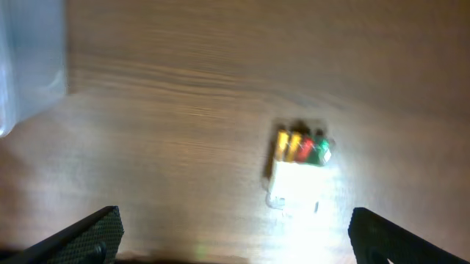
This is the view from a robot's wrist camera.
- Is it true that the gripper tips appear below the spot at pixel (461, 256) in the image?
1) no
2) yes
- 1
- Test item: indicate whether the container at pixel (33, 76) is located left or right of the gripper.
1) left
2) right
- 1
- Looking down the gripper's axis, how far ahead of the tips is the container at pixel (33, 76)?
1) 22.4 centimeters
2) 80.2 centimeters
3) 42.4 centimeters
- 1
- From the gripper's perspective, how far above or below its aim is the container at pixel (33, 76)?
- Up: 1.1 centimeters
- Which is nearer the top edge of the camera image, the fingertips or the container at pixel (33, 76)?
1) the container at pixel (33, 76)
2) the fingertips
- 1
